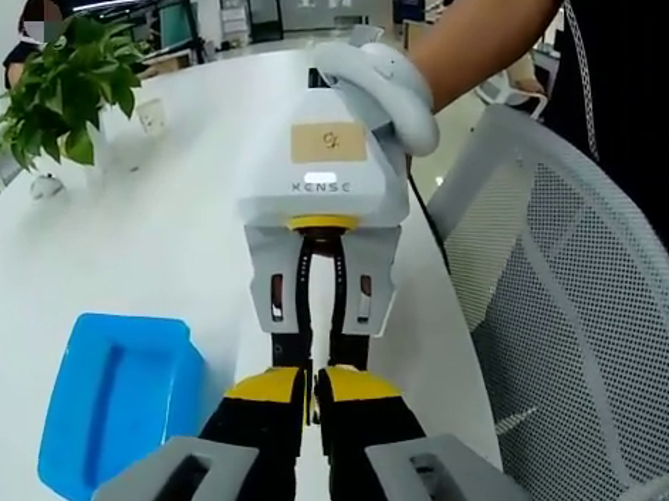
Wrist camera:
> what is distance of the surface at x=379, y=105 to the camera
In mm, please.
99
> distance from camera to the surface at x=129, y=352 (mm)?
223
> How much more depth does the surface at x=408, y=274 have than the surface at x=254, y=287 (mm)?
132
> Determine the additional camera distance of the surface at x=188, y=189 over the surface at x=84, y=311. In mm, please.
157
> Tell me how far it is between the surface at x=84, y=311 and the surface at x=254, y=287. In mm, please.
264
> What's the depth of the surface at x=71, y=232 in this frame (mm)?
349
